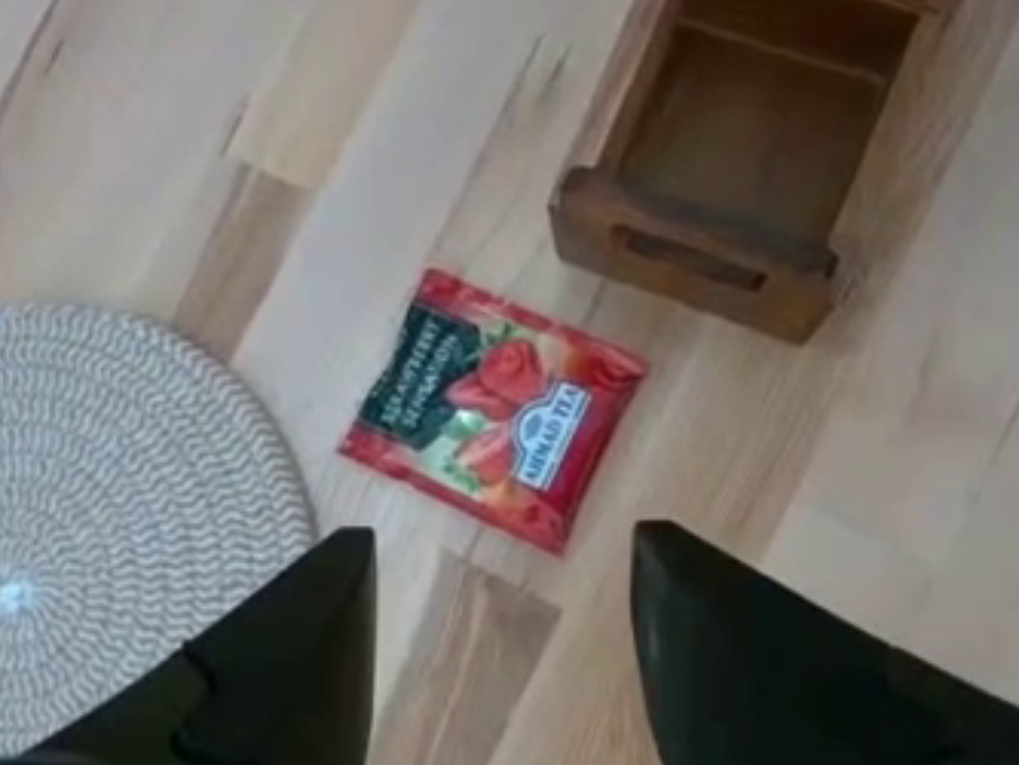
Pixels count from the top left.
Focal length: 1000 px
From the camera's view, can you rule out the red strawberry sachet seen at (497, 396) being to the left of the white woven disc?
[A] yes [B] no
[A] yes
Is it true that the white woven disc is anywhere but the right half of the image?
[A] no [B] yes
[B] yes
